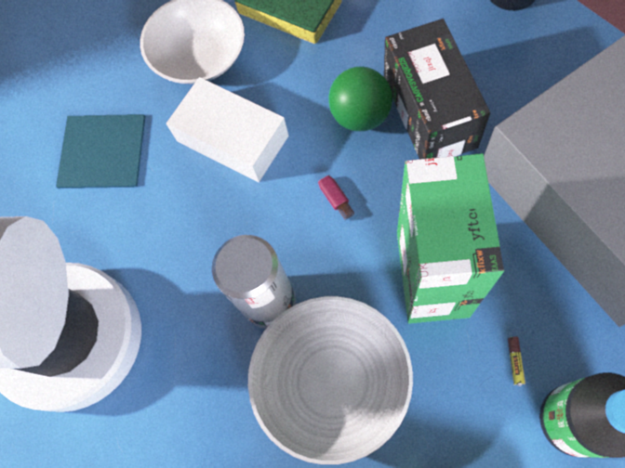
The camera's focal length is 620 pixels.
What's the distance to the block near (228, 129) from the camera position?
0.645 meters
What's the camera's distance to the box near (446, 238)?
0.451 meters
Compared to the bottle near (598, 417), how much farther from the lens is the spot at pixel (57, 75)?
0.282 meters
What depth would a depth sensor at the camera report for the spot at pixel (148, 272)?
0.643 meters
